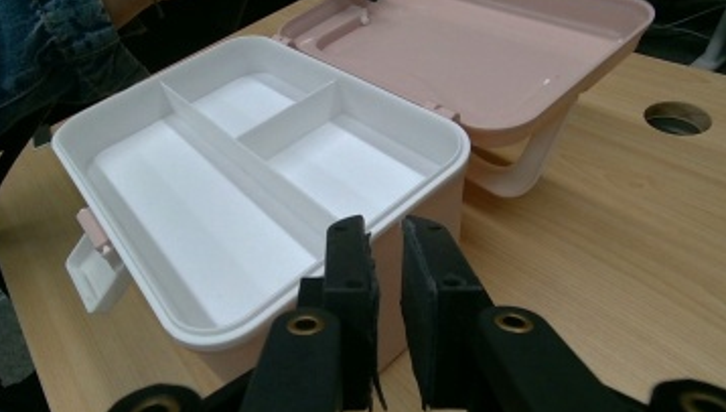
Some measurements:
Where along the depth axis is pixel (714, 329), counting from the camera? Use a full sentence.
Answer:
Judging by eye, pixel (714, 329) is 26.1 cm from the camera.
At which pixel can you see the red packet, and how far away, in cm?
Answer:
I don't see a red packet.
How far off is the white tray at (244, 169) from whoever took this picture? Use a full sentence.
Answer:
The camera sees the white tray at (244, 169) at a depth of 24.7 cm.
